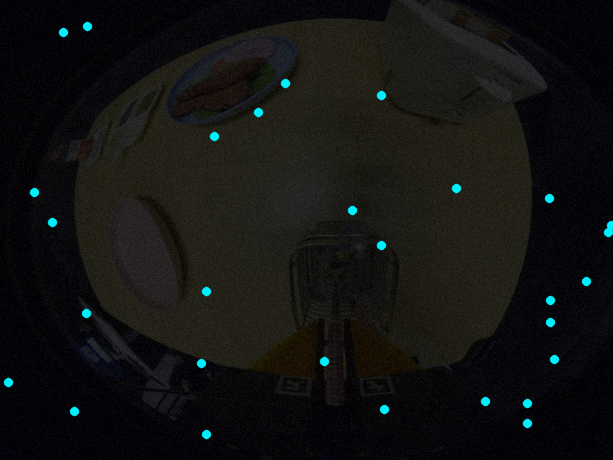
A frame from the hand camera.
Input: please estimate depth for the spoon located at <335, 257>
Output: 22 cm
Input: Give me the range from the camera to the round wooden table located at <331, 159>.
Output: 22 cm
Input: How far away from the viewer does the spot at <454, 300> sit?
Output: 22 cm
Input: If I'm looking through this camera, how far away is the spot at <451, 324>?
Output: 23 cm
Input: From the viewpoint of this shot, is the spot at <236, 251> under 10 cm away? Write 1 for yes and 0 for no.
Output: 0
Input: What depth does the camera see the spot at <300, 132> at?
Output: 22 cm
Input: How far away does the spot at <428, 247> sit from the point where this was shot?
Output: 22 cm
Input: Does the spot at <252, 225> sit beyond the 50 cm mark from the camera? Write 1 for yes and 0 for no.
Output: 0
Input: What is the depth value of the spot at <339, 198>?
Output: 22 cm
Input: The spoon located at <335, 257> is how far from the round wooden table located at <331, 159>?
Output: 13 cm
